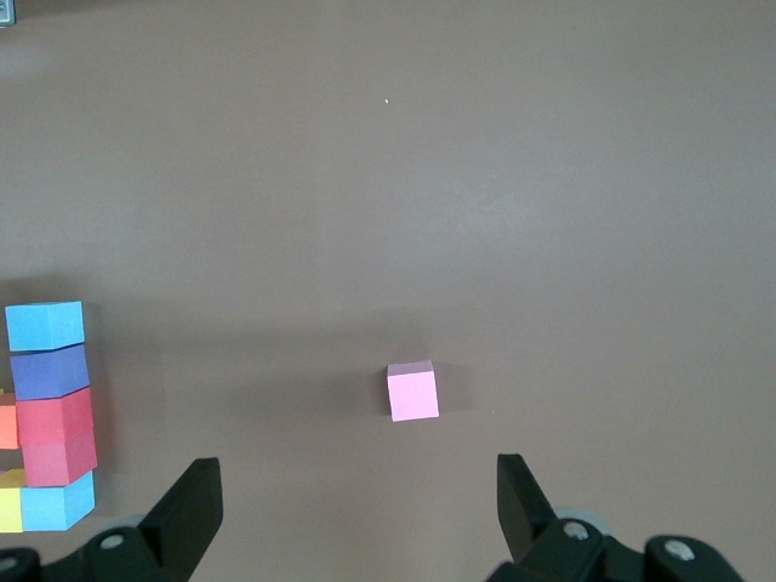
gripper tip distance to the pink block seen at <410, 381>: 44.1 centimetres
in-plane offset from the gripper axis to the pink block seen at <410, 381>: right: 4.0 centimetres; down: 10.3 centimetres
